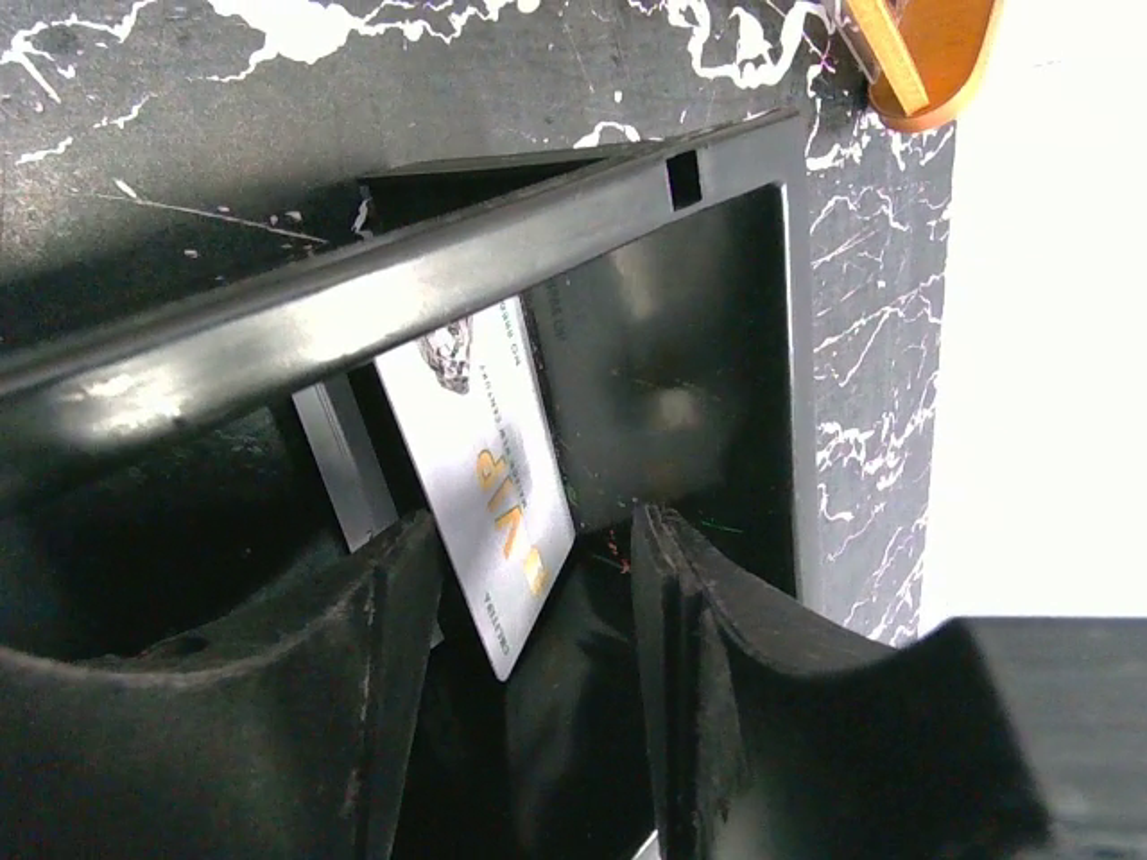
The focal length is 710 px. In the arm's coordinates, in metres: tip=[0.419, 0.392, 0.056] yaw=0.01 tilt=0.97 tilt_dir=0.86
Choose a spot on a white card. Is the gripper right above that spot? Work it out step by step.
White card: at (459, 384)
Going straight down, the gripper lands at: (474, 494)
Offset right in the image ≈ -0.002 m
Offset up in the image ≈ 0.025 m
Image right, in the arm's axes = (cos(yaw), sin(yaw)) = (cos(0.01), sin(0.01)) = (1.000, 0.010)
Image up, in the arm's axes = (-sin(yaw), cos(yaw)) = (-0.010, 1.000)
Move = offset right × image right + offset up × image up = -0.002 × (1.000, 0.010) + 0.025 × (-0.010, 1.000) = (-0.002, 0.025) m
New position = tip + move = (0.419, 0.392) + (-0.002, 0.025) = (0.417, 0.417) m
Length of the move = √((-0.002)² + 0.025²) = 0.025 m
Lined up (within 0.02 m)? 0.025 ≥ 0.02, so no
